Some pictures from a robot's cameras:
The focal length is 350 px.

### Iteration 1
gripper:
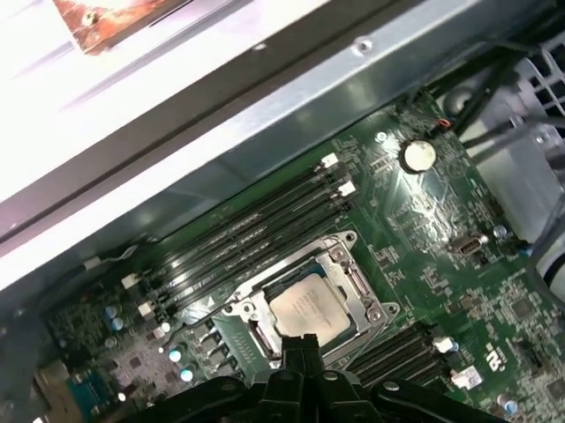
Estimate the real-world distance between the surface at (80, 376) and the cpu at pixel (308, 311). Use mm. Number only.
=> 159
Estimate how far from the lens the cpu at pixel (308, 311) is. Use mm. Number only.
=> 226
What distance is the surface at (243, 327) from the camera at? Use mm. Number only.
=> 234

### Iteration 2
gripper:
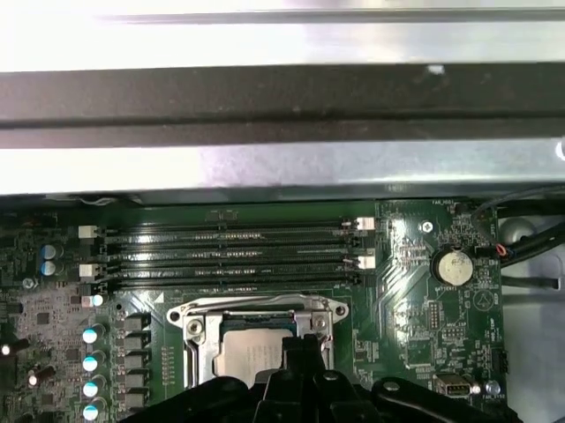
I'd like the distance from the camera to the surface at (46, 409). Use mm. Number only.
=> 194
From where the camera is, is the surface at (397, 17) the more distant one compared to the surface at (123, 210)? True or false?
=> true

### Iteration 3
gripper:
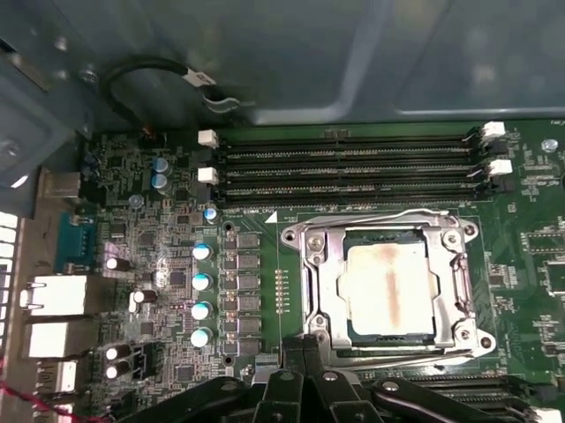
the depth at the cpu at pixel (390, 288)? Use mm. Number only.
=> 169
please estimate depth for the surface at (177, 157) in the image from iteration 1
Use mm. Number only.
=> 85
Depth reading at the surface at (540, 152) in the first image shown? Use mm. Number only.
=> 244
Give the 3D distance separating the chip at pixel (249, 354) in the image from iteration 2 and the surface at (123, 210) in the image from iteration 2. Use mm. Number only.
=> 107
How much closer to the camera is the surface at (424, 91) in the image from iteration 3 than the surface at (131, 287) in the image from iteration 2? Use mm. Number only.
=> 26
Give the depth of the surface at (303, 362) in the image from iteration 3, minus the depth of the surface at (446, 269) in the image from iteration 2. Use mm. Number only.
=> -65
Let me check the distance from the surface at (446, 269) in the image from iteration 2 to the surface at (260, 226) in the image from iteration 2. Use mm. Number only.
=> 108
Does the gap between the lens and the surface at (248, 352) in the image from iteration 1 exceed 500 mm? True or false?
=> false
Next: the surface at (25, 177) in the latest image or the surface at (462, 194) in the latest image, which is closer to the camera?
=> surface at (25, 177) in the latest image
